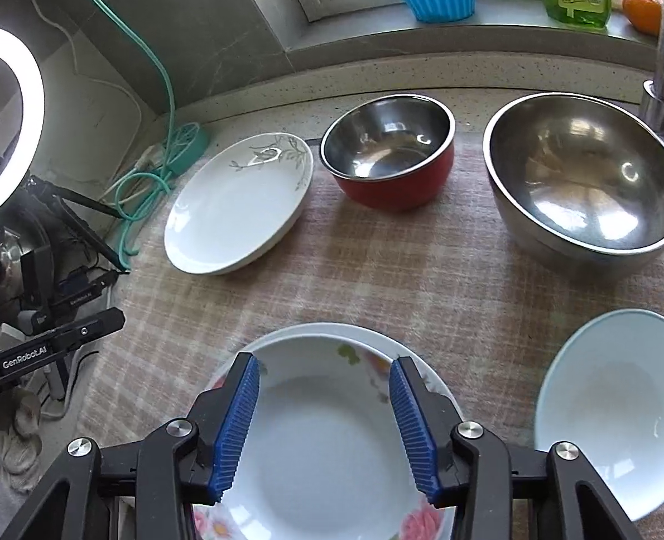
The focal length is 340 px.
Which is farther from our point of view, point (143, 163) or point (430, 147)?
point (143, 163)

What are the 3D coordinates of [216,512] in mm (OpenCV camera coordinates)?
(-77, 165, 182)

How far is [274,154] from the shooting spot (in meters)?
0.368

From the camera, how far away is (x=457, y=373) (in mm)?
204

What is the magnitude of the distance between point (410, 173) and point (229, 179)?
24.4 centimetres

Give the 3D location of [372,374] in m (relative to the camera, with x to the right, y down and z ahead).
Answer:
(0.023, 0.059, 0.189)

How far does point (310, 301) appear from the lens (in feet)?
0.884

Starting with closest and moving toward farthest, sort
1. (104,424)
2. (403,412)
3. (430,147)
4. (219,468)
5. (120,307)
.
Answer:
(219,468) → (403,412) → (430,147) → (104,424) → (120,307)

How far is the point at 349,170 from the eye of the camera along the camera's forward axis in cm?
28.6

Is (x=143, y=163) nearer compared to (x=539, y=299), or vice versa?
(x=539, y=299)

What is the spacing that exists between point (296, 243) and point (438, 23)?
1.058ft

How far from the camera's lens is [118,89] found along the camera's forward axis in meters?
0.515

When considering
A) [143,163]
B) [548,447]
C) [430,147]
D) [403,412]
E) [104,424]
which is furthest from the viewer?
[143,163]

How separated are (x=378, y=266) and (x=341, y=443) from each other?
133 mm

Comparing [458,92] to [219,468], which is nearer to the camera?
[219,468]

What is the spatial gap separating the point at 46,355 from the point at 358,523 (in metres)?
0.223

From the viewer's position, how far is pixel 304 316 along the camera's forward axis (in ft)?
0.870

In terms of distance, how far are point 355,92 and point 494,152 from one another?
1.023 ft

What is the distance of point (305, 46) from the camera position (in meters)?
0.406

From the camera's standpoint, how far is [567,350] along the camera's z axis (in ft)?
0.445

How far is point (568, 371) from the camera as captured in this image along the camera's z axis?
136 millimetres

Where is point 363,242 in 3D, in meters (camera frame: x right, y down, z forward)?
(0.026, -0.022, 0.278)
